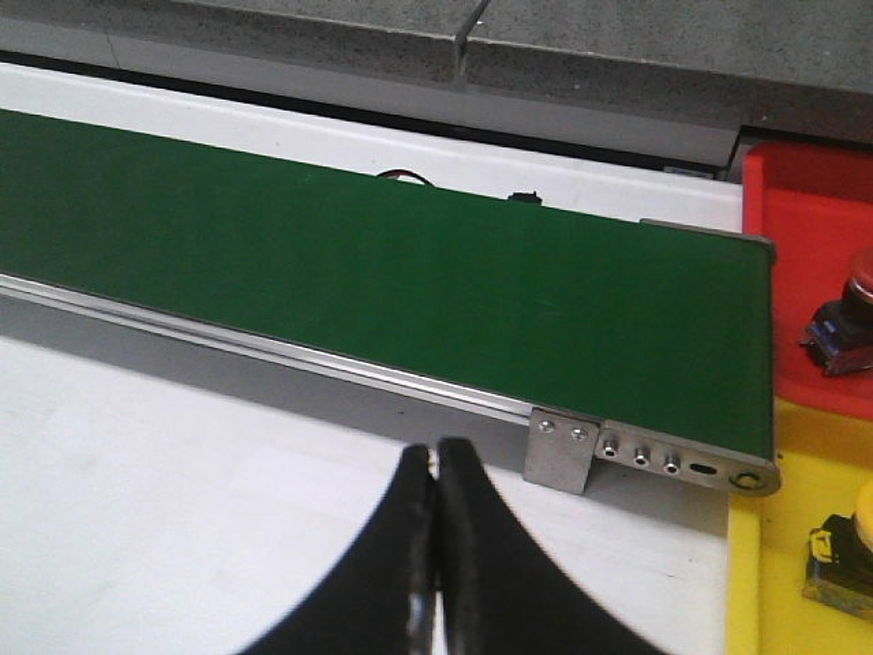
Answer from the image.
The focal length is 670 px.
jaw tips to the yellow button located at (846, 551) forward along the approach axis (meters): 0.146
the yellow button located at (846, 551) side relative to gripper (left/right): right
the red button located at (849, 319) along-axis offset from the fingertips (meters): 0.264
the yellow button located at (846, 551) height off gripper centerline, wrist view (meters): down by 0.133
left or right from the fingertips to the red button located at (849, 319): right
